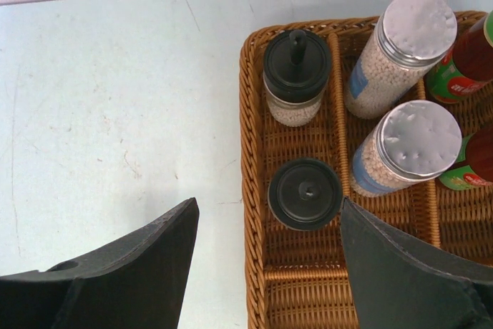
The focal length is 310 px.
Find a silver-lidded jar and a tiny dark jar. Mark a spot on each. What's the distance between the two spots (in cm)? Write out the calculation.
Silver-lidded jar: at (408, 150), depth ≈ 21.7 cm
Tiny dark jar: at (305, 188), depth ≈ 25.6 cm
Offset across the image ≈ 7.4 cm
Depth offset = 25.6 - 21.7 = 3.9 cm
Total distance = √(offset across the image² + depth offset²) = √(7.4² + 3.9²) = 8.4 cm
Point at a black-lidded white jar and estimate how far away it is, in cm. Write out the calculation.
Position in the image: (296, 54)
Edges: (263, 78), (328, 78)
Size in pixels = 328 - 263 = 65 px
True size ≈ 5.7 cm
Distance = focal length · true size / size in pixels = 310 · 5.7 / 65 = 27.2 cm
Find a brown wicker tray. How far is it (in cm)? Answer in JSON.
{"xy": [484, 222], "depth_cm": 34.8}
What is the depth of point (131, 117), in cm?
40.3
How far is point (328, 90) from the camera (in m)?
0.377
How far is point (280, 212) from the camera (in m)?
0.257
